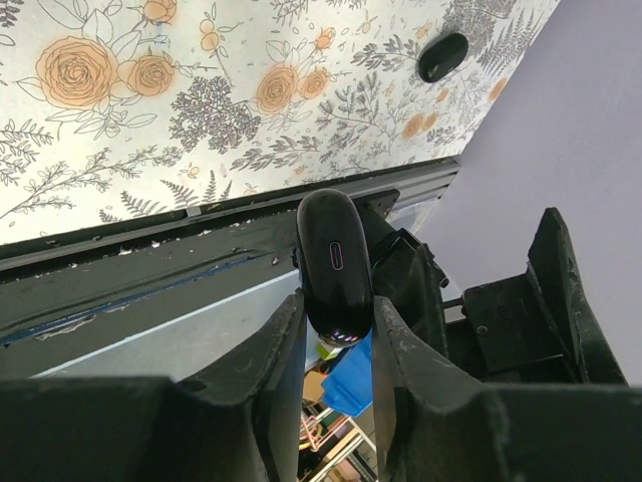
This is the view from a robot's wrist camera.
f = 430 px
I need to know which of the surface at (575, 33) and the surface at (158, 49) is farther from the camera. the surface at (575, 33)
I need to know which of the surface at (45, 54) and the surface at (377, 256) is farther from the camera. the surface at (377, 256)
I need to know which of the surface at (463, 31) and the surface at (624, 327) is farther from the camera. the surface at (624, 327)
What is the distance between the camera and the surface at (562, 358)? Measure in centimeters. 22.5 cm
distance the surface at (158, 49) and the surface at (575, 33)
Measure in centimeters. 63.2 cm
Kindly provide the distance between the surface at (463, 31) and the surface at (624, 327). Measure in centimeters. 54.2 cm
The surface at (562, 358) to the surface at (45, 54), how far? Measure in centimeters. 30.9 cm
